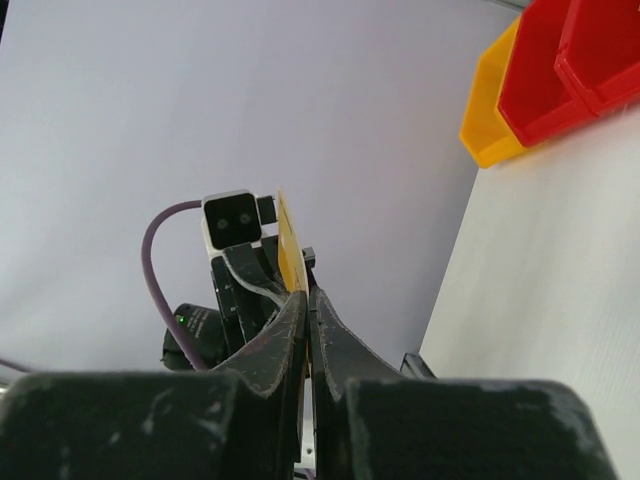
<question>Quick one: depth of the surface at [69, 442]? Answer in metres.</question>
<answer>around 0.03 m</answer>
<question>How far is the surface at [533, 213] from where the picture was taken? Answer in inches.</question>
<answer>around 20 in</answer>
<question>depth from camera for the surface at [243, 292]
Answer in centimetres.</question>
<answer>around 27 cm</answer>
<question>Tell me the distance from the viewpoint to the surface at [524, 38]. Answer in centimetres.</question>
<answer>around 52 cm</answer>
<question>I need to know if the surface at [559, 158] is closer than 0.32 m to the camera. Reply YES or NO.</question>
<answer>NO</answer>
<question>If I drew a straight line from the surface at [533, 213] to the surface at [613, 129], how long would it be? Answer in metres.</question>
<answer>around 0.13 m</answer>
